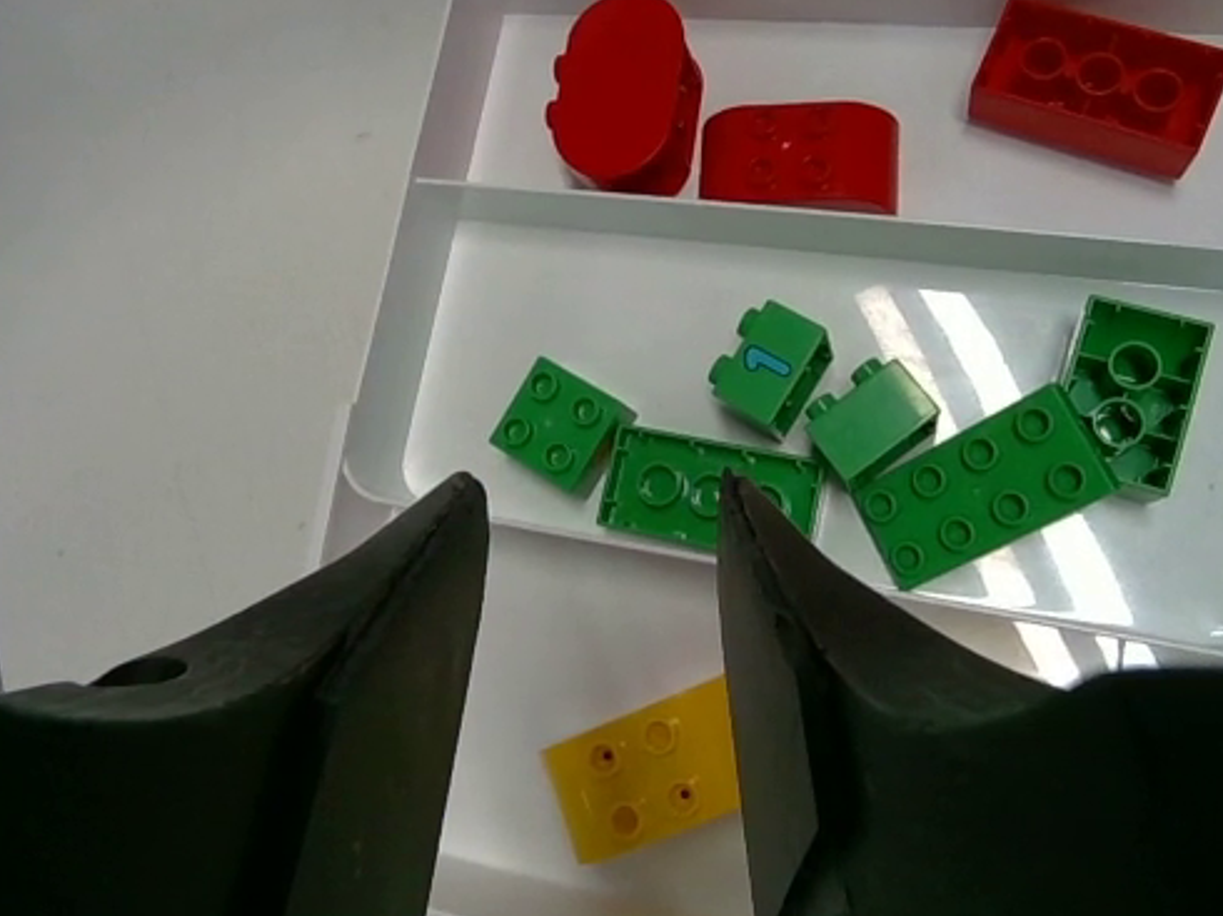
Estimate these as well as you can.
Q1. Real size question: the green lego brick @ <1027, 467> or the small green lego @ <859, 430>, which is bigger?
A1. The green lego brick.

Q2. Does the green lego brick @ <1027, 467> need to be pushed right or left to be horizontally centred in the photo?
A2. Left.

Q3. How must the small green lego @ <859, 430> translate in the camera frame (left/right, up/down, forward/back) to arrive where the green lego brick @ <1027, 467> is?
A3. Right 4.1 cm, down 0.9 cm and back 1.0 cm.

